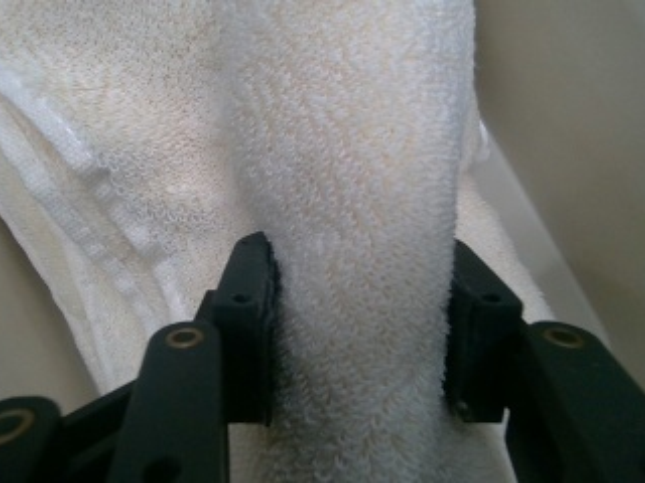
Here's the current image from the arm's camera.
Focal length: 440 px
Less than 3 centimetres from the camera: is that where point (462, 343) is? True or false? false
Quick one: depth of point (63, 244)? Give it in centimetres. Around 13.1 centimetres.
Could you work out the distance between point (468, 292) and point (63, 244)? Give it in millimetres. roughly 119 millimetres
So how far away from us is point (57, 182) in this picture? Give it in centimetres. The camera is 10.1 centimetres from point (57, 182).
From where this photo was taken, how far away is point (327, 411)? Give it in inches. 2.9 inches.
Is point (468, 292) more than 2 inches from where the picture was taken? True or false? true
